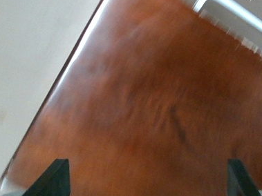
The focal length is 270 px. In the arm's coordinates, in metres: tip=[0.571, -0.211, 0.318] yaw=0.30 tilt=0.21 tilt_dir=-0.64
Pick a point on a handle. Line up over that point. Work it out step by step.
Handle: pixel (255, 22)
Spot straight below the gripper: (140, 98)
Error right in the image ≈ 0.219 m
Error up in the image ≈ 0.049 m
Image right, in the arm's axes = (cos(yaw), sin(yaw)) = (cos(0.30), sin(0.30)) = (0.955, 0.296)
Image up, in the arm's axes = (-sin(yaw), cos(yaw)) = (-0.296, 0.955)
Move = error right × image right + error up × image up = 0.219 × (0.955, 0.296) + 0.049 × (-0.296, 0.955) = (0.195, 0.112) m
Goal = tip + move = (0.571, -0.211) + (0.195, 0.112) = (0.766, -0.099) m
Distance to move = √(0.195² + 0.112²) = 0.225 m
Lined up to begin with (within 0.02 m)? 0.225 ≥ 0.02, so no
